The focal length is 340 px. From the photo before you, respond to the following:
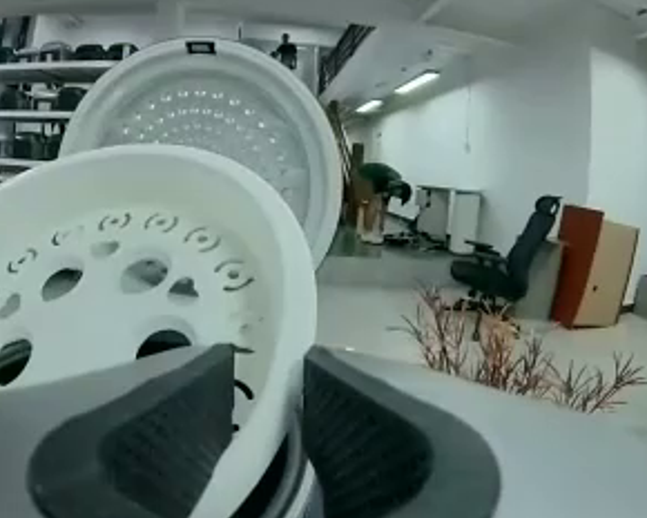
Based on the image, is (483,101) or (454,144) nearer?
(483,101)

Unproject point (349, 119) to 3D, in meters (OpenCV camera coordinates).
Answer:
(0.509, -2.491, 5.723)

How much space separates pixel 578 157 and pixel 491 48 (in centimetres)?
177.3

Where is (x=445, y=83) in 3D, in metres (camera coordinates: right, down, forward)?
(1.786, -2.380, 4.236)

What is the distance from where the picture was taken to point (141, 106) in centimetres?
25.6

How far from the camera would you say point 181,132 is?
0.266 meters

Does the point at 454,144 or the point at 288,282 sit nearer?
the point at 288,282

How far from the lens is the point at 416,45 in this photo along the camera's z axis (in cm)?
370.1

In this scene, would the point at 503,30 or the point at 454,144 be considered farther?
the point at 454,144

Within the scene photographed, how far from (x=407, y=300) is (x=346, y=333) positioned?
0.941 m

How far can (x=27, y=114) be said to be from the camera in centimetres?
196.5

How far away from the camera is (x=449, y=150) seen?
14.115 feet

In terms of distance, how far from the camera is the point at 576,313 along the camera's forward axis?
2.567 metres

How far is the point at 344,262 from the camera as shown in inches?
129.92

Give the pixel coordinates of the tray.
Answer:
(83, 275)

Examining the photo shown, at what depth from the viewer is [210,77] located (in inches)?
10.01

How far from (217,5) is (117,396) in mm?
3394

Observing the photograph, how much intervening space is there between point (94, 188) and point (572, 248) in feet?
10.905
